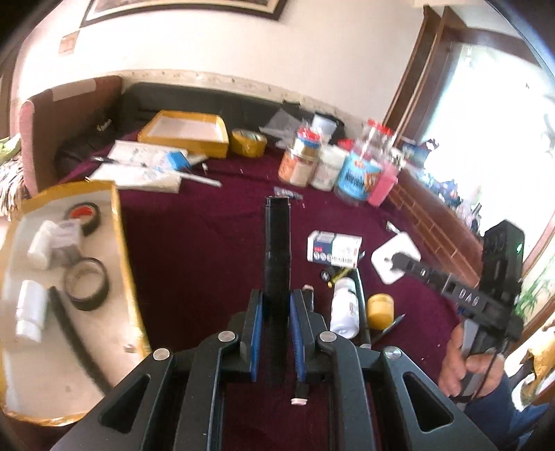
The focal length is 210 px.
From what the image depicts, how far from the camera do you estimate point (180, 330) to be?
18.1 cm

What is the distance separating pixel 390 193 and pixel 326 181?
98.9cm

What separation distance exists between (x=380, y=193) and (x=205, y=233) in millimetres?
505

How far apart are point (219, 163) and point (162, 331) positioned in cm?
40.6

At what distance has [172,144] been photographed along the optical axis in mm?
426

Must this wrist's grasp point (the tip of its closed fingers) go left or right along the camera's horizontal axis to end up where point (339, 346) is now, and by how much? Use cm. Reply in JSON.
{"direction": "right", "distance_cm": 2.5}

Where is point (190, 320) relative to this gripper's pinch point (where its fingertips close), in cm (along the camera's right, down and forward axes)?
(-8.4, 4.7, 6.3)

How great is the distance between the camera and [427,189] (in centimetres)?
96.3

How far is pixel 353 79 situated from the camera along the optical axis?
51.63 inches

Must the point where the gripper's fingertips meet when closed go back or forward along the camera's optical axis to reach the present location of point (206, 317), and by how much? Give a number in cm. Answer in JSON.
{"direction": "forward", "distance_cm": 7.2}

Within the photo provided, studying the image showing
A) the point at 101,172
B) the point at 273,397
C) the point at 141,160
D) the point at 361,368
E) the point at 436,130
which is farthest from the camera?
the point at 436,130

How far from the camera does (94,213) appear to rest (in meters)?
0.22

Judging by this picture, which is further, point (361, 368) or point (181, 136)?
point (181, 136)

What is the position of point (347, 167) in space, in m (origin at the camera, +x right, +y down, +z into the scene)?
(0.190, -0.185, 0.506)

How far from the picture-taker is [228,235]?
30.5 centimetres

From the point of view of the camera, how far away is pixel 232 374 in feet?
0.21

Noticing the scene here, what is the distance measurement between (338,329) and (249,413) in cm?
13.0

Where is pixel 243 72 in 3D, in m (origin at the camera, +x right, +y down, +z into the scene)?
(-0.233, -1.276, 1.249)

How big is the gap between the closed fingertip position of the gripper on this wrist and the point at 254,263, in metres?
0.15

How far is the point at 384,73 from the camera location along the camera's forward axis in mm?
1229

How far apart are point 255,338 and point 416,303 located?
0.38m

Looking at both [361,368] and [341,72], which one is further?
[341,72]

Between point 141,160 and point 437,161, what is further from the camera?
point 437,161

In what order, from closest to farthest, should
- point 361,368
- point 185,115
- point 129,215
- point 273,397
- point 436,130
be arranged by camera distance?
point 361,368, point 273,397, point 129,215, point 185,115, point 436,130

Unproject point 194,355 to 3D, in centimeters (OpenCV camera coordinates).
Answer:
(-3.1, 4.5, 7.0)

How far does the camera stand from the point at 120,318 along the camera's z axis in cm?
15.9

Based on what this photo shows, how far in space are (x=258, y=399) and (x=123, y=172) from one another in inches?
16.83
